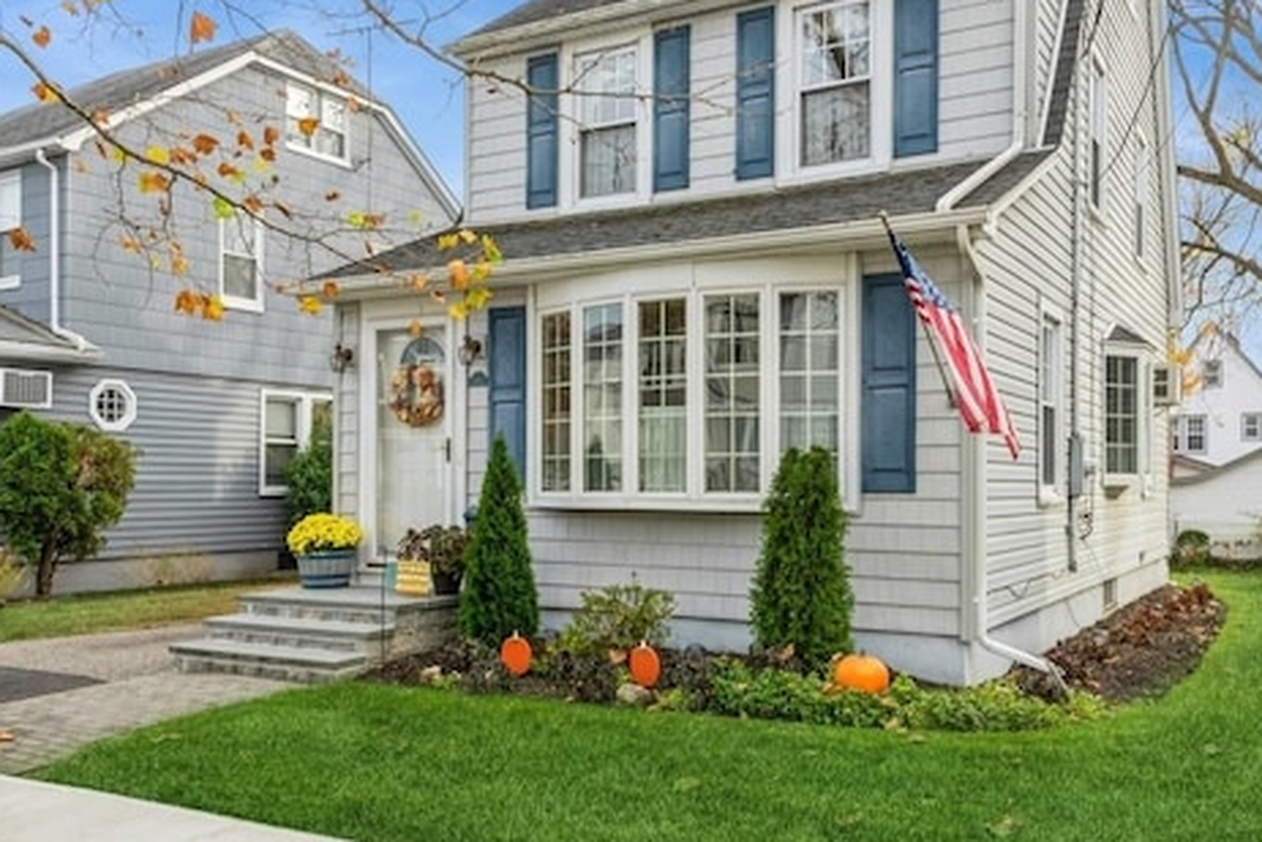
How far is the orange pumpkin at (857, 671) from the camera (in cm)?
720.7
